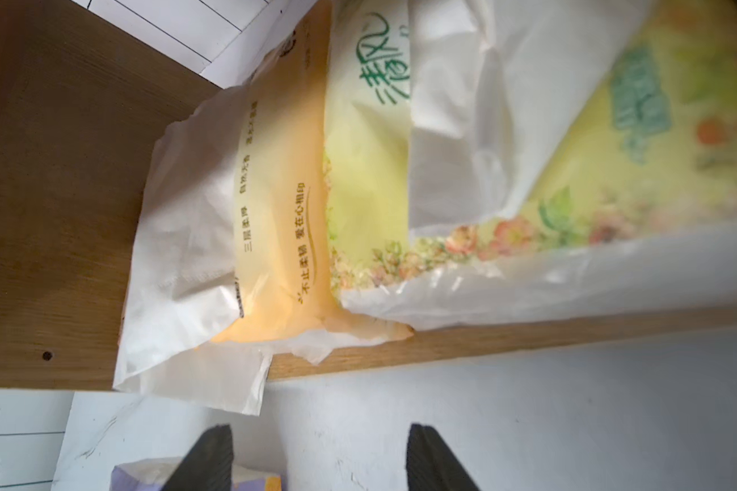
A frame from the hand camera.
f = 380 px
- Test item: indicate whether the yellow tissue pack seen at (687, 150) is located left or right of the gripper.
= right
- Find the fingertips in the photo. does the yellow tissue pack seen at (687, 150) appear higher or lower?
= higher
